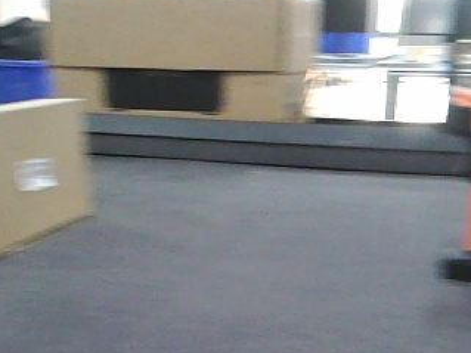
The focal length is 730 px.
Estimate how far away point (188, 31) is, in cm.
168.5
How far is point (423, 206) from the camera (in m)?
1.02
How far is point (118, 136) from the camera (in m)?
1.45
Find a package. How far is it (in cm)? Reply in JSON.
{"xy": [11, 182], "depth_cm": 78.3}
